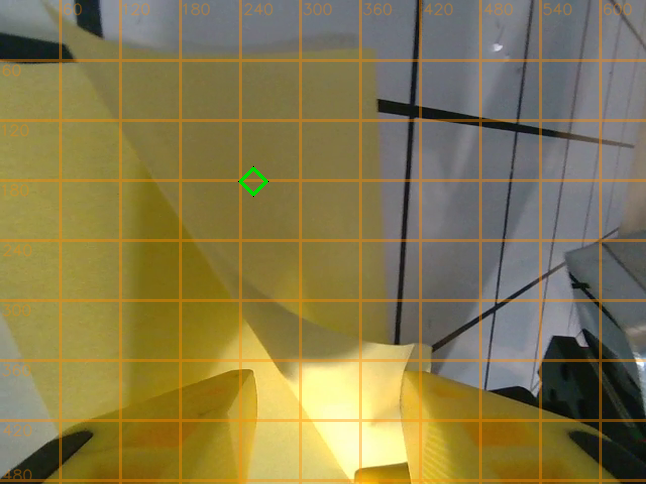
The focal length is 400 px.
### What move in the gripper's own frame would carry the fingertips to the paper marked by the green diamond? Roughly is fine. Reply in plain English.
18 mm to the left, 43 mm up and 24 mm forward in the hand's frame.

